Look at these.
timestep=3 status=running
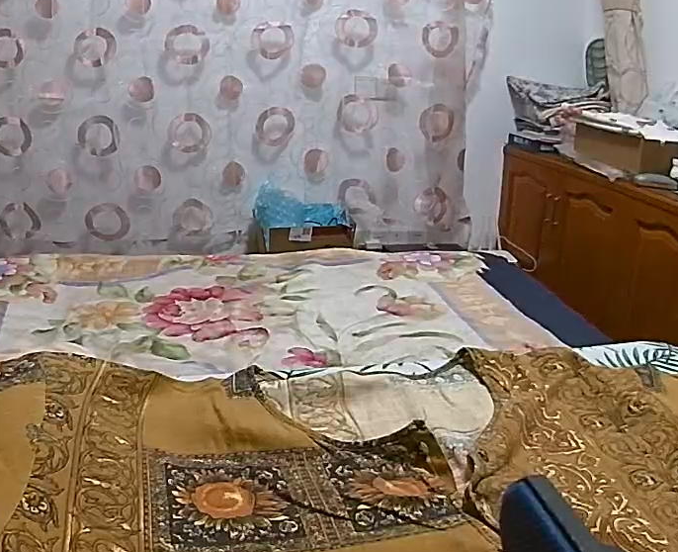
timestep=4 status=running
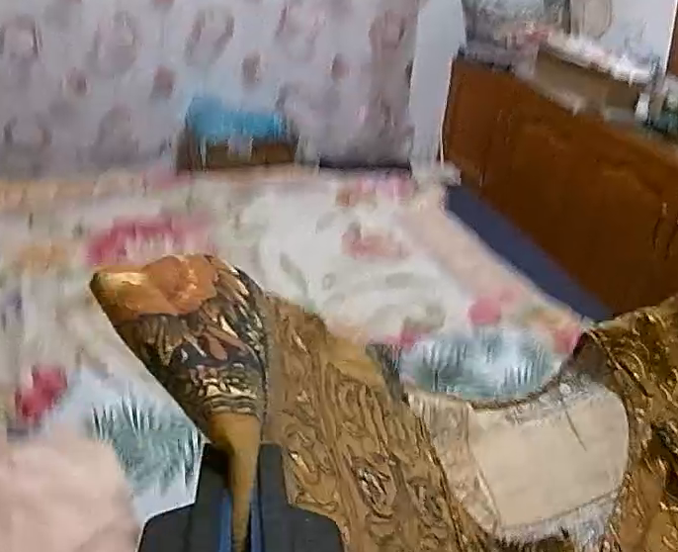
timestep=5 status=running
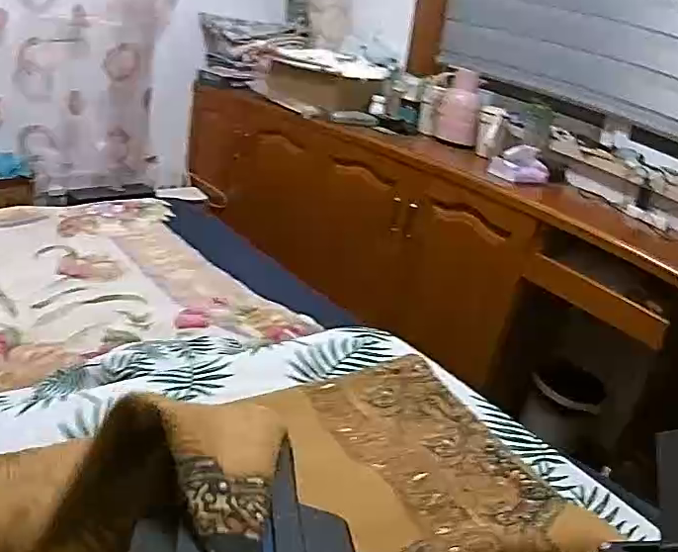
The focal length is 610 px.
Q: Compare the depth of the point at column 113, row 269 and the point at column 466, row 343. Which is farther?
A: Farther: the point at column 466, row 343
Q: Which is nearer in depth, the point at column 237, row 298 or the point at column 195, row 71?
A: The point at column 237, row 298 is closest.
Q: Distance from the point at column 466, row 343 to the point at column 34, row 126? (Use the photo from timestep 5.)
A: I'd say 1.51 m.
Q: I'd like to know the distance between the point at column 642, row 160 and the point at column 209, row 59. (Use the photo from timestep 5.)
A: My estimate is 1.53 m.
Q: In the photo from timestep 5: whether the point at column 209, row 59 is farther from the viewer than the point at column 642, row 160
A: Yes.
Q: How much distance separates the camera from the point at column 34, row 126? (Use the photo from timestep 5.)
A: 1.81 m.
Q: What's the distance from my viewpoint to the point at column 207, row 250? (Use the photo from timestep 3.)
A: That's 2.10 m.
